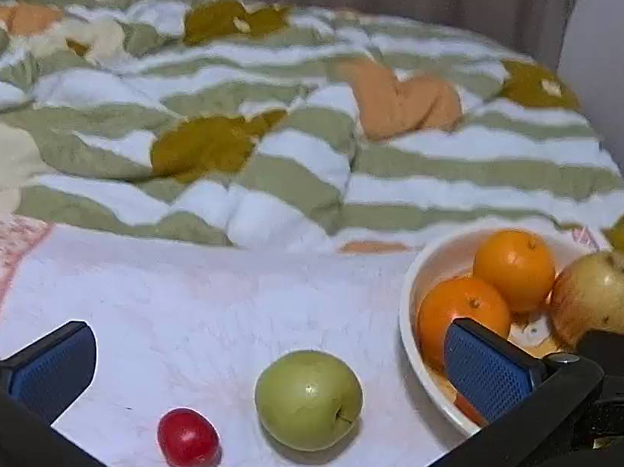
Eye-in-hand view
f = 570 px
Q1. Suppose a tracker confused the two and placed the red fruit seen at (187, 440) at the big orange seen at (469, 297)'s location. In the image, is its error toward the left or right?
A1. right

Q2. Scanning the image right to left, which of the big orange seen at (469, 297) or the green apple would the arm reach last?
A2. the green apple

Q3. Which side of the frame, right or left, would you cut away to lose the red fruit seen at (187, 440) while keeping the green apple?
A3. left

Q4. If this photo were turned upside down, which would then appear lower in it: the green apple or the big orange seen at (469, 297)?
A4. the big orange

